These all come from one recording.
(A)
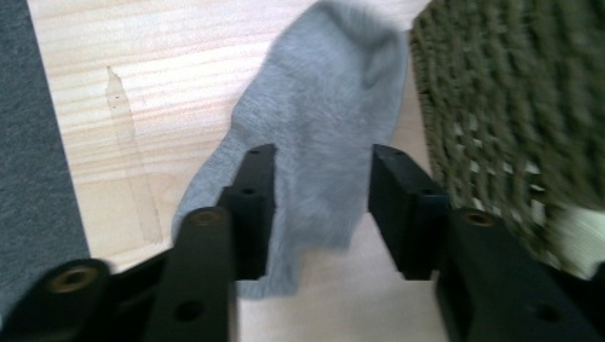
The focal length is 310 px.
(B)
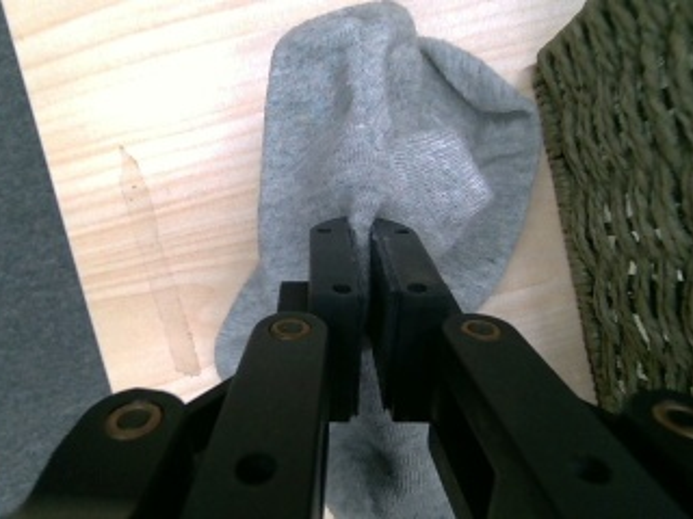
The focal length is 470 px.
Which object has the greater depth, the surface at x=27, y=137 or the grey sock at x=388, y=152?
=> the surface at x=27, y=137
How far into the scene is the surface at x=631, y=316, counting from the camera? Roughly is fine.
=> approximately 146 mm
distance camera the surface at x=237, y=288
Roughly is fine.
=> approximately 176 mm
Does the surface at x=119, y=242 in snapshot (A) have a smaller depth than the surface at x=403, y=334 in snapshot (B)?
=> no
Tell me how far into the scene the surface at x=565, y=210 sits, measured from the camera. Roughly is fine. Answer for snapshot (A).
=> approximately 91 mm
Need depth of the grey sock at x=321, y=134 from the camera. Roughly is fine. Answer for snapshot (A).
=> approximately 158 mm
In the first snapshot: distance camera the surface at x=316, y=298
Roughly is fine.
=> approximately 161 mm
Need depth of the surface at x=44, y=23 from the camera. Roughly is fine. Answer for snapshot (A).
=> approximately 150 mm
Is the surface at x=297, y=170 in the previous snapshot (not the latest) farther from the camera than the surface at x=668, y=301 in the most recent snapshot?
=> yes
